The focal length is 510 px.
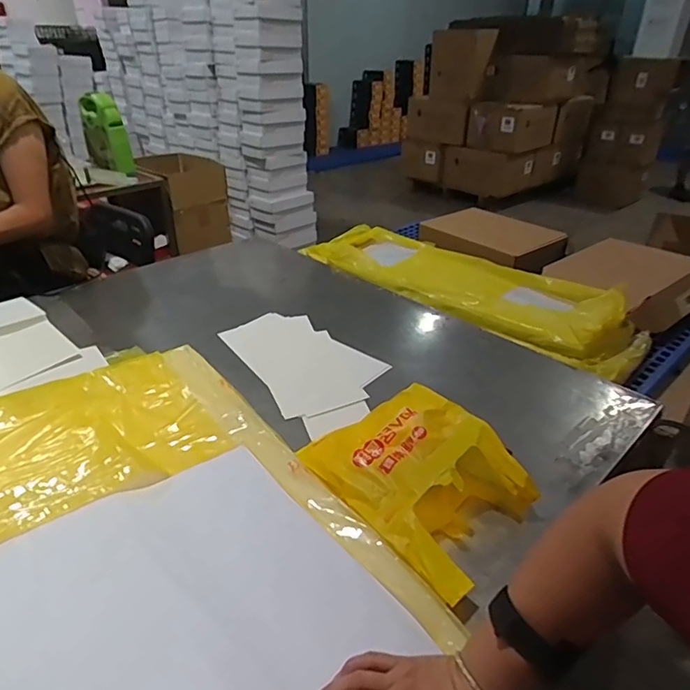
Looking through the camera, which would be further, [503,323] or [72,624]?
[503,323]

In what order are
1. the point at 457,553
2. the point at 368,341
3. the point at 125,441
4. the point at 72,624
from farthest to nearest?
the point at 368,341
the point at 125,441
the point at 457,553
the point at 72,624

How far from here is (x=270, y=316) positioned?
1150 millimetres

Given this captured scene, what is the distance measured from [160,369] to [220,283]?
51.3cm

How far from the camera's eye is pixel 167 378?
838 mm

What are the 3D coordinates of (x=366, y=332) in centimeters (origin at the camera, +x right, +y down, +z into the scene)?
(4.8, -2.8, 115.8)

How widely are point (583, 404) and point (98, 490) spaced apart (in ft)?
2.527

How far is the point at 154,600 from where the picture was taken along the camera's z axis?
0.505 meters

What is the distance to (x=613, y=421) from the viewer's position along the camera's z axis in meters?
0.813

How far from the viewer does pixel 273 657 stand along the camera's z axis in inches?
18.25

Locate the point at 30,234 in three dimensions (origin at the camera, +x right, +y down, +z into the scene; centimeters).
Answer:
(-79.0, -27.8, 127.9)

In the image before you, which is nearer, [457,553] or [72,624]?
[72,624]

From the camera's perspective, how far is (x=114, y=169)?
7.054ft

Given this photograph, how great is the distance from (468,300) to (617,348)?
325mm

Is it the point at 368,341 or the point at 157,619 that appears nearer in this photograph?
the point at 157,619

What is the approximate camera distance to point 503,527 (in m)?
0.643

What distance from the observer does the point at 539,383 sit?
3.105ft

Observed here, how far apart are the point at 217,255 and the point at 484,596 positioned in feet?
3.429

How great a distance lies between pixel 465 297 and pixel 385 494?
2.222 feet

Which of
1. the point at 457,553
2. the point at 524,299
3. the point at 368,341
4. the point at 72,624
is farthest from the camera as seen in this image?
the point at 524,299

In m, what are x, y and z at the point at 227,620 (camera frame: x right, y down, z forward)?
(-0.114, 0.267, 0.493)

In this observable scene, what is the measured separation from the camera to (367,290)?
4.262 ft

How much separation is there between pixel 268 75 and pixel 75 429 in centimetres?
238.4
